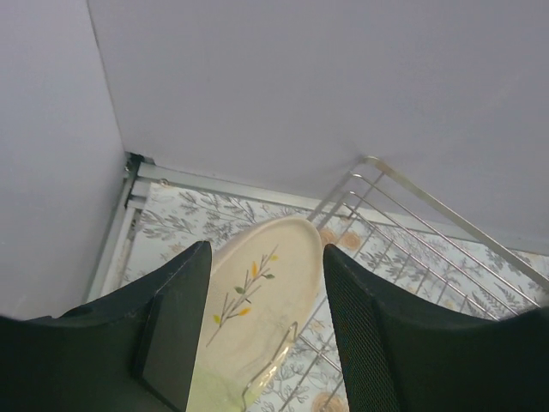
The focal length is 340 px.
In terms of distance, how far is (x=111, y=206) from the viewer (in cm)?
44.0

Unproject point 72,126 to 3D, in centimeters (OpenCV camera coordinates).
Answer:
(-16.5, -7.0, 28.2)

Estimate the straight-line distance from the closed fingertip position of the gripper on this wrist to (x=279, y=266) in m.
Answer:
0.14

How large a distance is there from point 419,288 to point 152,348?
1.494ft

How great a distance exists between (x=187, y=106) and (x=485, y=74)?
0.953 ft

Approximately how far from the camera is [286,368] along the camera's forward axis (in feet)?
1.23

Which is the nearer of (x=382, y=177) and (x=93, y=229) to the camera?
(x=93, y=229)

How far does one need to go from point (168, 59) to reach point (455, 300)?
46.8cm

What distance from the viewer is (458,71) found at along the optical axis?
0.30 meters

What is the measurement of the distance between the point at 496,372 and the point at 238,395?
0.960 feet

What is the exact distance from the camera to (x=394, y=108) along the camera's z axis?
34.4 cm

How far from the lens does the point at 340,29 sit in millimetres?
274

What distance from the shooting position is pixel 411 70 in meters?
0.30

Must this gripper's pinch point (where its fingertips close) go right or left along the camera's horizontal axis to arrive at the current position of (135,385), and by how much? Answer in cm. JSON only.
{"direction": "left", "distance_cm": 2.6}

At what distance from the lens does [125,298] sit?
84 millimetres

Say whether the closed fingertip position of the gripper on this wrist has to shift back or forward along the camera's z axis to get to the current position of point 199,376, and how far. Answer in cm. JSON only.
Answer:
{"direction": "forward", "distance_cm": 9.7}

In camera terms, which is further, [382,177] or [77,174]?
[382,177]

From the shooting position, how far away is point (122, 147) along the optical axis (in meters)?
0.44

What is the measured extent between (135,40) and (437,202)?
381 mm

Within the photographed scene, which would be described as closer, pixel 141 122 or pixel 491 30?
pixel 491 30

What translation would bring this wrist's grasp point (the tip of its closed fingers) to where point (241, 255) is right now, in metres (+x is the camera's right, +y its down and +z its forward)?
(-0.017, 0.014, 0.087)

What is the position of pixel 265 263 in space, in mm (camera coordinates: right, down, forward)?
(-2, 42, 265)

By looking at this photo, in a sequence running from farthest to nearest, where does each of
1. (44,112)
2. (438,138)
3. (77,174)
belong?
1. (438,138)
2. (77,174)
3. (44,112)

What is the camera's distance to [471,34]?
0.27 m

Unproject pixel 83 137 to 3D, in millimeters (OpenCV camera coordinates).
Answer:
(-172, -66, 311)

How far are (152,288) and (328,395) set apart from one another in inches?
13.89

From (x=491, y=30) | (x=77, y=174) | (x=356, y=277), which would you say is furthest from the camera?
(x=77, y=174)
